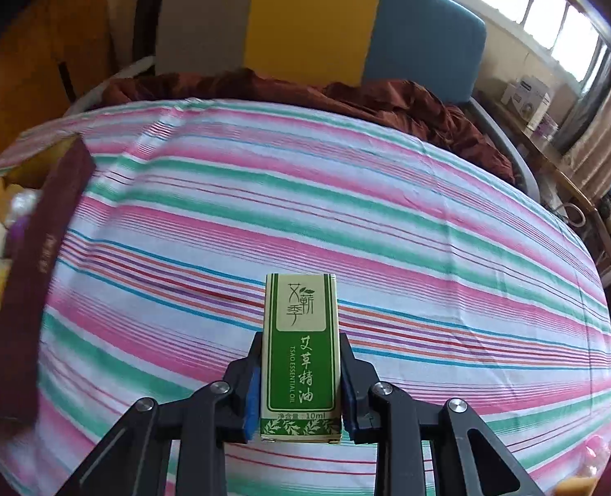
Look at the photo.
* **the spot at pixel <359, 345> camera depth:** 0.149 m
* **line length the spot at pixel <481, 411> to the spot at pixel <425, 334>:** 0.083 m
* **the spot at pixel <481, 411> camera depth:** 0.127 m
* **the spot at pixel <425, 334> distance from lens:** 0.159 m
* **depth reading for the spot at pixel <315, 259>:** 0.180 m
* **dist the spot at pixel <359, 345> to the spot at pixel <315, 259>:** 0.067 m
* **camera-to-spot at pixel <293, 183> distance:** 0.219 m
